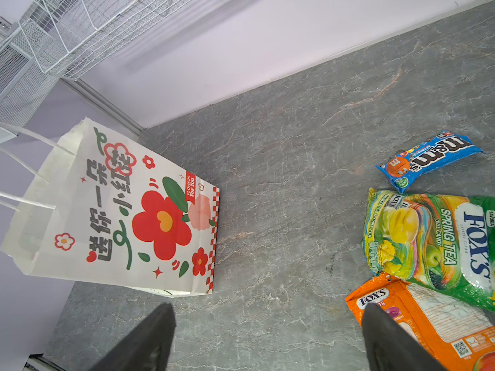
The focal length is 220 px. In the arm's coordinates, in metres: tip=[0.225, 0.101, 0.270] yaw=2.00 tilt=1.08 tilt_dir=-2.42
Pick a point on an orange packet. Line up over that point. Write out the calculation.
Orange packet: pixel (451, 327)
Where the gripper would land: (356, 325)
Error right in the image ≈ 0.098 m
Error up in the image ≈ -0.004 m
Image right, in the arm's axes = (cos(yaw), sin(yaw)) = (cos(2.00), sin(2.00)) = (-0.416, 0.909)
Image up, in the arm's axes = (-sin(yaw), cos(yaw)) = (-0.909, -0.416)
Move = error right × image right + error up × image up = 0.098 × (-0.416, 0.909) + (-0.004) × (-0.909, -0.416) = (-0.037, 0.091) m
New position = tip + move = (0.225, 0.101) + (-0.037, 0.091) = (0.188, 0.192) m
Length of the move = √((-0.037)² + 0.091²) = 0.098 m
Lined up before the move (within 0.02 m)? 0.098 ≥ 0.02, so no
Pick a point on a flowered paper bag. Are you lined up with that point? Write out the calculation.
Flowered paper bag: pixel (129, 228)
Where the gripper would land: (356, 325)
Error right in the image ≈ -0.250 m
Error up in the image ≈ 0.108 m
Image right, in the arm's axes = (cos(yaw), sin(yaw)) = (cos(2.00), sin(2.00)) = (-0.416, 0.909)
Image up, in the arm's axes = (-sin(yaw), cos(yaw)) = (-0.909, -0.416)
Move = error right × image right + error up × image up = -0.250 × (-0.416, 0.909) + 0.108 × (-0.909, -0.416) = (0.006, -0.272) m
New position = tip + move = (0.225, 0.101) + (0.006, -0.272) = (0.231, -0.171) m
Length of the move = √(0.006² + (-0.272)²) = 0.272 m
Lined up (within 0.02 m)? 0.272 ≥ 0.02, so no
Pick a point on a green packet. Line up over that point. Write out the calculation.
Green packet: pixel (436, 240)
Where the gripper would land: (356, 325)
Error right in the image ≈ 0.111 m
Error up in the image ≈ 0.079 m
Image right, in the arm's axes = (cos(yaw), sin(yaw)) = (cos(2.00), sin(2.00)) = (-0.416, 0.909)
Image up, in the arm's axes = (-sin(yaw), cos(yaw)) = (-0.909, -0.416)
Move = error right × image right + error up × image up = 0.111 × (-0.416, 0.909) + 0.079 × (-0.909, -0.416) = (-0.118, 0.068) m
New position = tip + move = (0.225, 0.101) + (-0.118, 0.068) = (0.107, 0.169) m
Length of the move = √((-0.118)² + 0.068²) = 0.136 m
Lined up before the move (within 0.02 m)? 0.136 ≥ 0.02, so no
